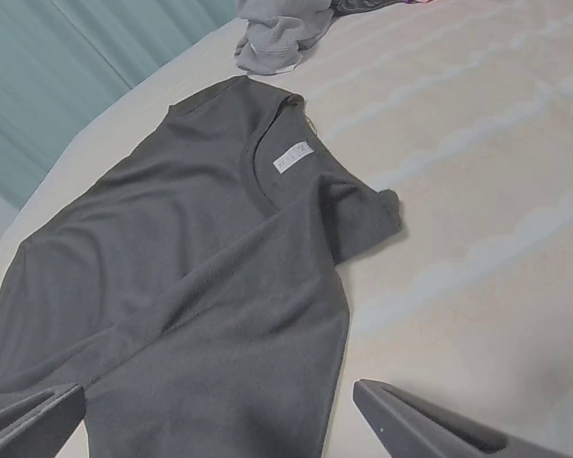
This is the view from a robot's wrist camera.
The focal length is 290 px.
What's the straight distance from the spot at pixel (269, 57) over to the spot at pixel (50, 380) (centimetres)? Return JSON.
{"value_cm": 44.0}
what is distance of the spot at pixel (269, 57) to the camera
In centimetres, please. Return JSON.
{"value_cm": 36.3}
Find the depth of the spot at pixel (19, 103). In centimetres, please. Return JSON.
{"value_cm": 131.4}
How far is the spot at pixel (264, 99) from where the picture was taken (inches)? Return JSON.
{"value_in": 12.6}
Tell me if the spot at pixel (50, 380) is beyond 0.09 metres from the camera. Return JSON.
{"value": true}
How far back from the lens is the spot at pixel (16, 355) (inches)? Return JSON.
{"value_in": 9.1}
